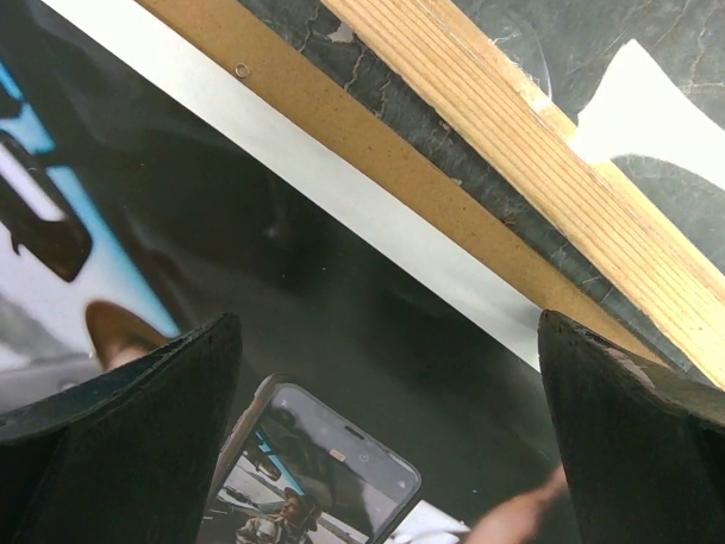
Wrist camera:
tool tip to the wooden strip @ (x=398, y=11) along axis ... 1.4 in
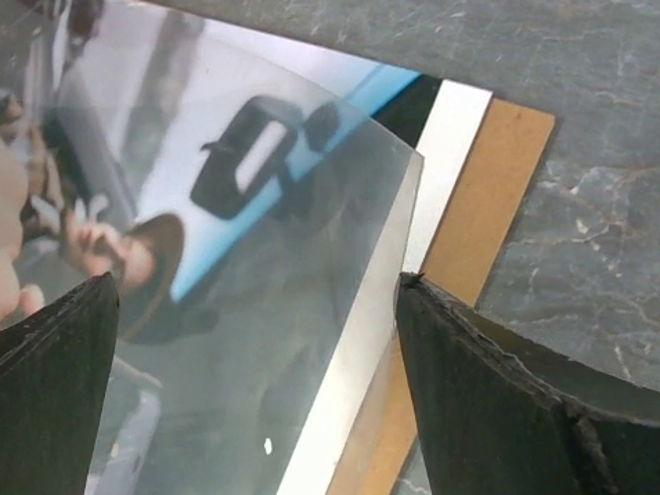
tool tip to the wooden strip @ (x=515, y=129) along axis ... 2.5 in
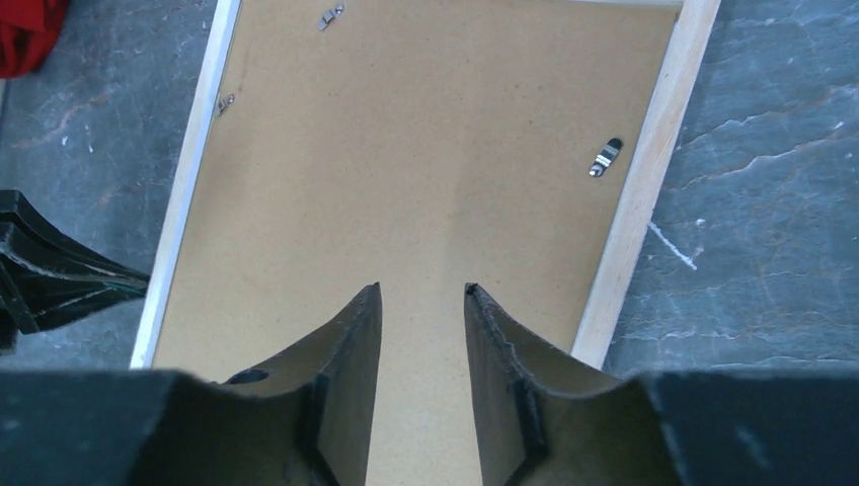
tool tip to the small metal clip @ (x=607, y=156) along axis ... 4.1 in
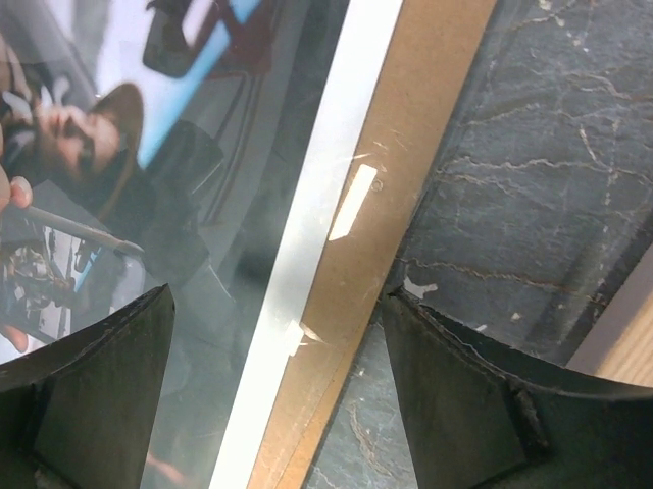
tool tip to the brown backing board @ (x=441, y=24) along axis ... 2.2 in
